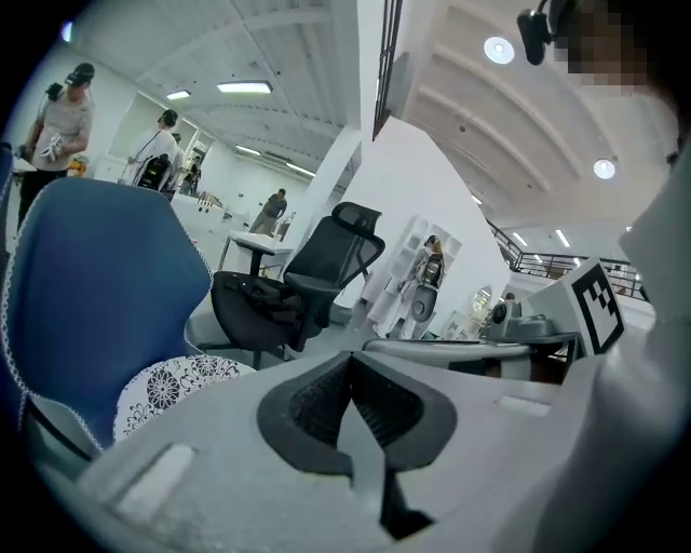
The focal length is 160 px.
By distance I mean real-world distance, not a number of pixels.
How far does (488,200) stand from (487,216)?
54.7 cm

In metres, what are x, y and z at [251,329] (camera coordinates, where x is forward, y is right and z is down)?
(0.517, -0.342, 0.201)

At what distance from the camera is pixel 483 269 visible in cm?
264.9

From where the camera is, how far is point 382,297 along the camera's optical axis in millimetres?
2342

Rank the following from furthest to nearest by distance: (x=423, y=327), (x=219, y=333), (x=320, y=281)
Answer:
(x=423, y=327) > (x=219, y=333) > (x=320, y=281)

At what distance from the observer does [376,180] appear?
2.603 metres

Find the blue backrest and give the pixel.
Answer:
[103,281]

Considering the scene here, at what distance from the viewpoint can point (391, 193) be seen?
8.559 ft

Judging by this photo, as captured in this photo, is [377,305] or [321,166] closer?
[321,166]

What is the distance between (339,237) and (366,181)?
2.209 meters

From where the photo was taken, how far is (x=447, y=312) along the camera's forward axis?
2763 mm

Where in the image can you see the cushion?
(172, 389)

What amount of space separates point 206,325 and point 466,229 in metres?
3.759

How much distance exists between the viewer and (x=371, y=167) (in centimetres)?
257.9

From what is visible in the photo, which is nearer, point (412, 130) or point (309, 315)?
point (309, 315)

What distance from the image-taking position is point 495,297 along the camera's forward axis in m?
2.691

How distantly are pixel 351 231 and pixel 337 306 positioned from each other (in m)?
0.989

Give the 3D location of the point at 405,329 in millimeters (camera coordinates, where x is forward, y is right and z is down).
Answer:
(2159, 825, 793)

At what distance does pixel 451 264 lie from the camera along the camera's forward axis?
8.716 ft
